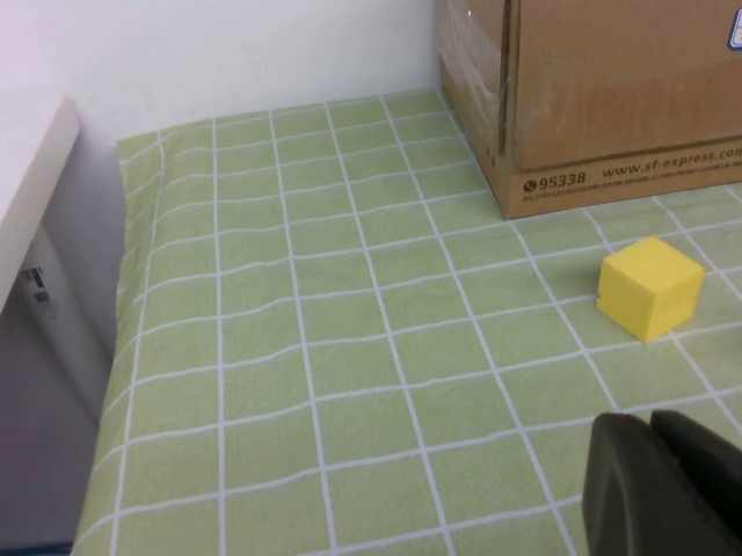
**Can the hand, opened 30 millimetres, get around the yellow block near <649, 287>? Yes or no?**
No.

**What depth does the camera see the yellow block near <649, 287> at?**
358 millimetres.

